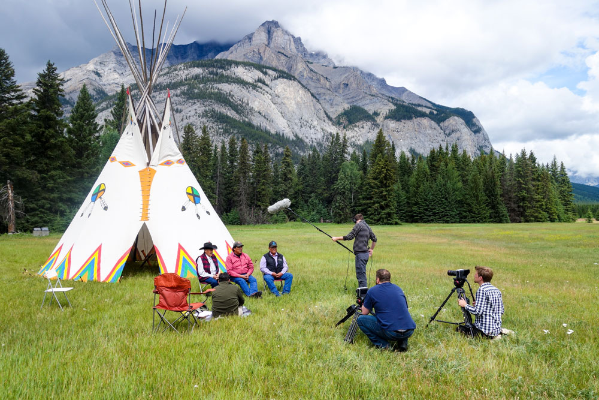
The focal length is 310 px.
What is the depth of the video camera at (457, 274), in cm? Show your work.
Edge pixels: (447, 272), (469, 273)
True size ≈ 36.6 cm
Apparent size = sqrt((469 - 447)^2 + (273 - 272)^2) = 22 px
Distance from the camera = focal length * true size / apparent size = 310 * 36.6 / 22 = 515.7 cm
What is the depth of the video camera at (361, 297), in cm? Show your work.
Edge pixels: (366, 287), (359, 305)
True size ≈ 33.3 cm
Apparent size = sqrt((366 - 359)^2 + (305 - 287)^2) = 19 px
Distance from the camera = focal length * true size / apparent size = 310 * 33.3 / 19 = 543.3 cm
